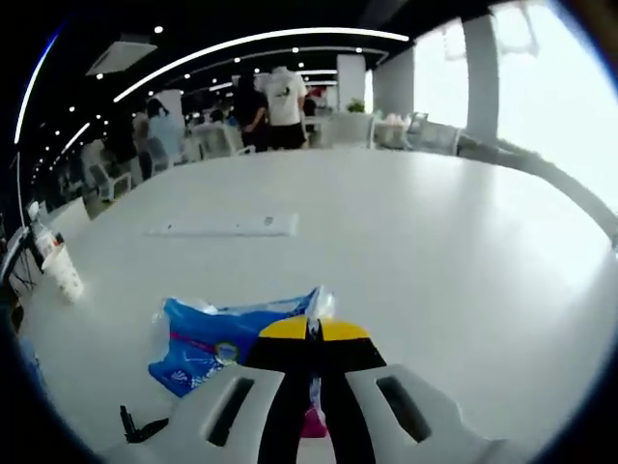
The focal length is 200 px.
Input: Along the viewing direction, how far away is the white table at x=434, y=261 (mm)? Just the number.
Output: 212
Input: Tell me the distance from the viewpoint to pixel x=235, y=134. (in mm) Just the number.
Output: 1931
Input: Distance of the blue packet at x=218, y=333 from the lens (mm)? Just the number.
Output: 110
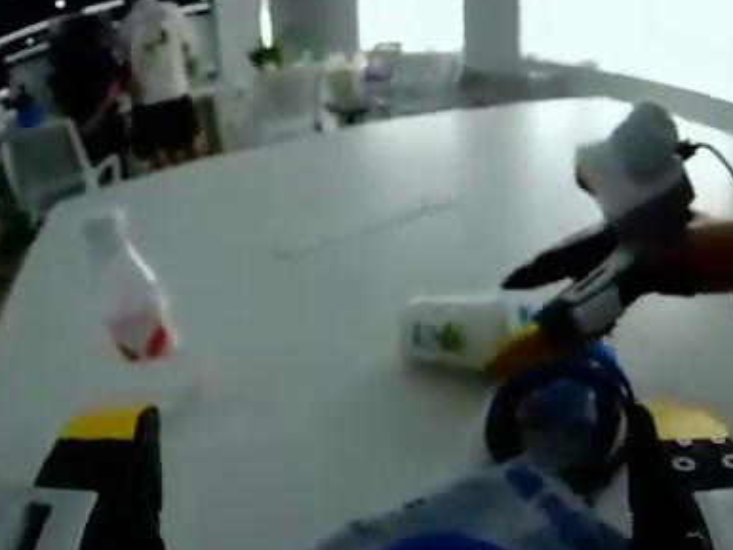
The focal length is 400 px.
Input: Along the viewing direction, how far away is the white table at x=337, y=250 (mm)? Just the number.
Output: 520
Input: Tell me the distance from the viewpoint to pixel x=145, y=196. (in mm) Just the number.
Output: 766
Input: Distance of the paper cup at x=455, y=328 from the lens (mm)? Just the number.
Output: 299
